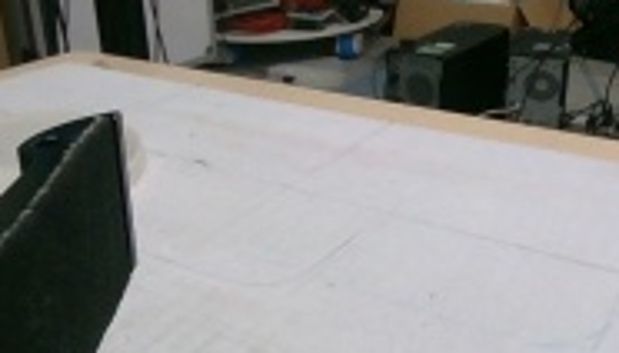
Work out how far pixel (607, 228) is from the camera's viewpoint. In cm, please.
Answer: 37.2 centimetres
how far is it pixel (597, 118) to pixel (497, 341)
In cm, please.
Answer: 194.9 centimetres
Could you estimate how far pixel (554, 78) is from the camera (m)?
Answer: 1.792 metres
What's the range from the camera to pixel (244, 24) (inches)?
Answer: 114.5 inches
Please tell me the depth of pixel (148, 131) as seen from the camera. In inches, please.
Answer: 21.8 inches
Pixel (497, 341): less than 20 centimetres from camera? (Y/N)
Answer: N
